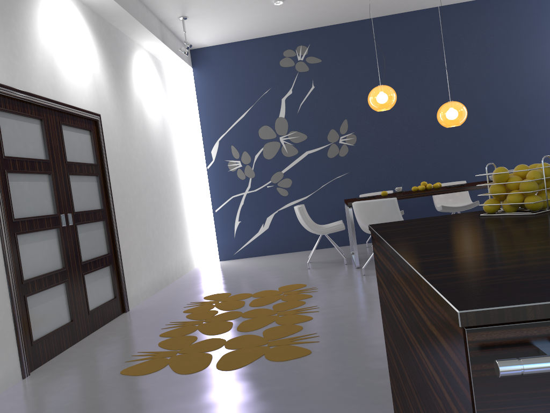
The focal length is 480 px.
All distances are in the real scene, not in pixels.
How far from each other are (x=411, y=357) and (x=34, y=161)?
347 centimetres

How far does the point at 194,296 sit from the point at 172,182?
7.31 ft

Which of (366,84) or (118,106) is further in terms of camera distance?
(366,84)

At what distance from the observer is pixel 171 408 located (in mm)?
2443

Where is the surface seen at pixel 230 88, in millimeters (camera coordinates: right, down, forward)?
(-728, -1906, 7735)

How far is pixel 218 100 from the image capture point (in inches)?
306

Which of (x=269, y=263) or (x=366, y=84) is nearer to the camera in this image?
(x=269, y=263)

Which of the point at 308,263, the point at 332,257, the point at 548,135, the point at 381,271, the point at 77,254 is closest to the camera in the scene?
the point at 381,271

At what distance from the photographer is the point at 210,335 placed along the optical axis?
368cm

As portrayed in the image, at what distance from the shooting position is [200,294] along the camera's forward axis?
17.4 ft

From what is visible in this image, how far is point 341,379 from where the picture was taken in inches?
99.3

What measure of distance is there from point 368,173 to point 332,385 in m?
5.44

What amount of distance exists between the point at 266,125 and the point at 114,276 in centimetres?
384

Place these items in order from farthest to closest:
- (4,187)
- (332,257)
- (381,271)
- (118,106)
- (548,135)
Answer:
(548,135)
(332,257)
(118,106)
(4,187)
(381,271)

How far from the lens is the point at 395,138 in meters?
7.50

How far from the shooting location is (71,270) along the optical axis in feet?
13.3

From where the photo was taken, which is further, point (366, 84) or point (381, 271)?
point (366, 84)

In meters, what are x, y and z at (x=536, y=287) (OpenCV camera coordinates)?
(0.36, 0.11, 0.66)

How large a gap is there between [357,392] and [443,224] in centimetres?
118

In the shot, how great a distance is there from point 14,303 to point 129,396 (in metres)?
1.18

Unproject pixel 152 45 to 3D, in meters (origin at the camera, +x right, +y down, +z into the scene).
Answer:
(-1.66, -2.17, 6.43)

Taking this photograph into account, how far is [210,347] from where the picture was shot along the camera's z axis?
336 cm

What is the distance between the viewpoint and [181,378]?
2.84m
